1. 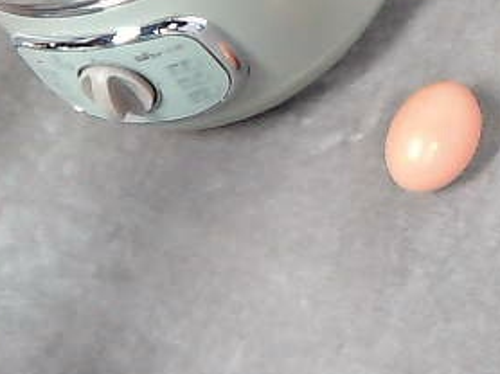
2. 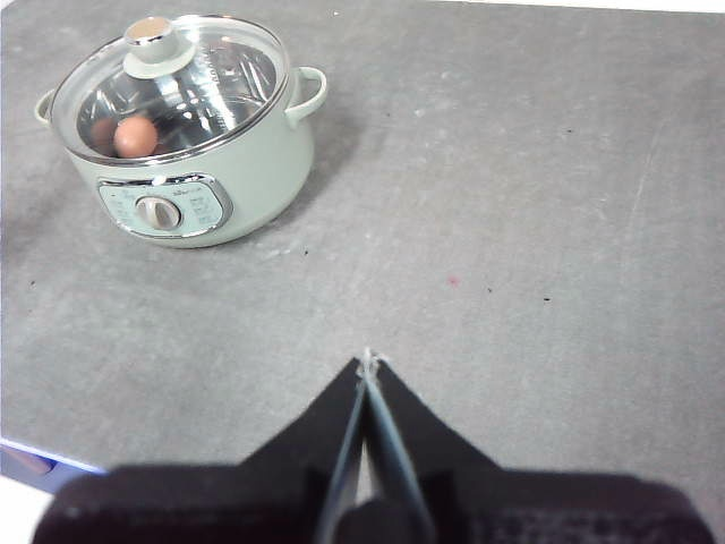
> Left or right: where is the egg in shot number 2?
left
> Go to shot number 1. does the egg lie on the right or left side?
right
